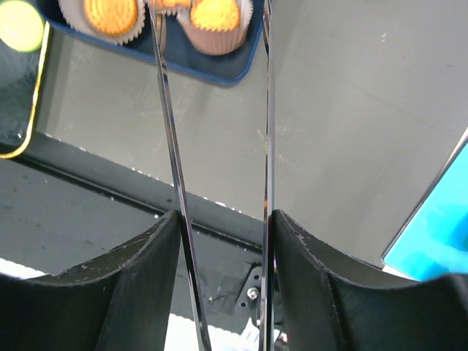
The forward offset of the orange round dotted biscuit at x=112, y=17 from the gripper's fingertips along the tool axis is 20.6 cm.
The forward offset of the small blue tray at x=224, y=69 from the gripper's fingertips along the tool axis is 19.8 cm.
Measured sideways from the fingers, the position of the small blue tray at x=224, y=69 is 0.5 cm to the left.
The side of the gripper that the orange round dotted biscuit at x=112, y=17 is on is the left.
